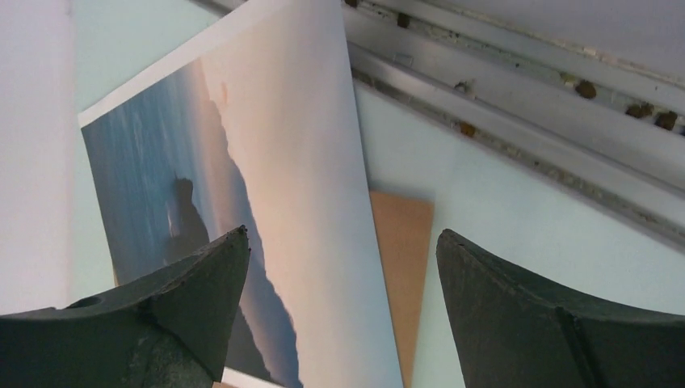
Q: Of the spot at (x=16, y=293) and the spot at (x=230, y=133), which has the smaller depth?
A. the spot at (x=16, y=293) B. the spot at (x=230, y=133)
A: B
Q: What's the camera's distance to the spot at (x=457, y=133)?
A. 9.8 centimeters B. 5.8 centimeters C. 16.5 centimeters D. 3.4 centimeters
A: C
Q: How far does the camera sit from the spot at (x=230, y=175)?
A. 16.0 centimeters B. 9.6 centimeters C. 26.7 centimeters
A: C
